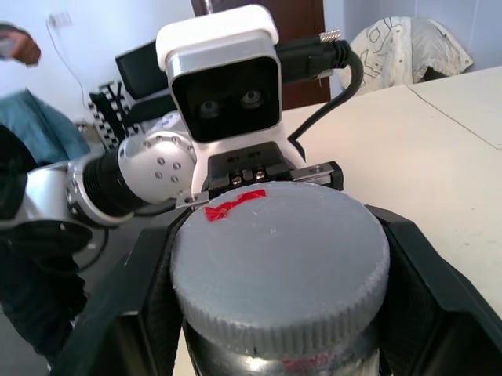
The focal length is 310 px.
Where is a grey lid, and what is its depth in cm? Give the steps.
Pixel: (281, 277)
Edge pixels: (172, 269), (387, 269)
Size in the image = 387 - 172 = 215 px
Real size ≈ 4.5 cm
Distance from the camera = focal length · real size / size in the image = 310 · 4.5 / 215 = 6.5 cm
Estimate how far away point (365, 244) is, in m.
0.067
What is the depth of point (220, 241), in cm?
7.1
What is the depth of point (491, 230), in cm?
28.6
